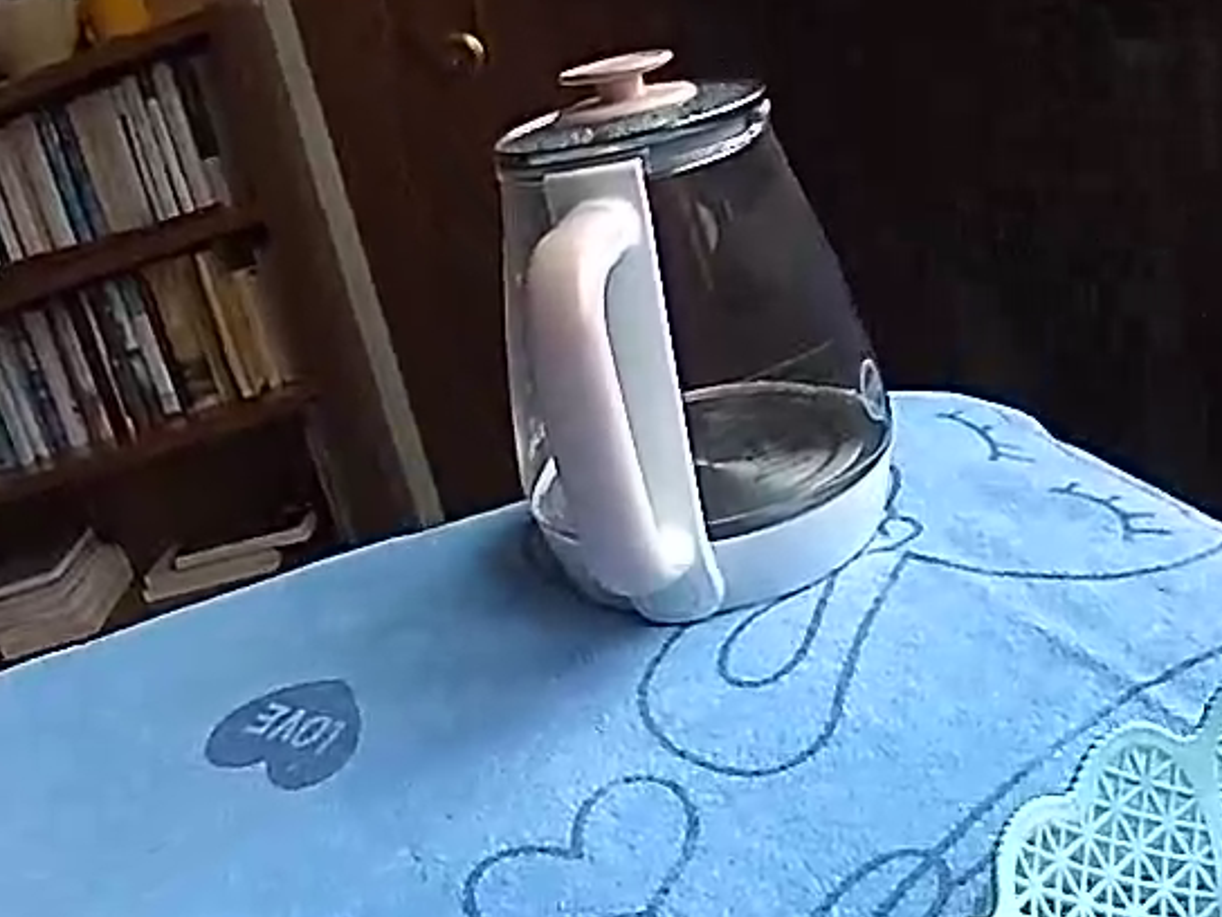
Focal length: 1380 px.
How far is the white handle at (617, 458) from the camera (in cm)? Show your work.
Real size ≈ 13.2 cm
Edge pixels: (572, 209), (643, 596)
Size in pixels = √((643 − 572)² + (596 − 209)²) = 393 px
Distance from the camera = focal length × real size ÷ size in pixels = 1380 × 13.2 ÷ 393 = 46.4 cm
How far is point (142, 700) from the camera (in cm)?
57.1
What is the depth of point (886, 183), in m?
1.660
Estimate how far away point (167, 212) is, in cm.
169.3
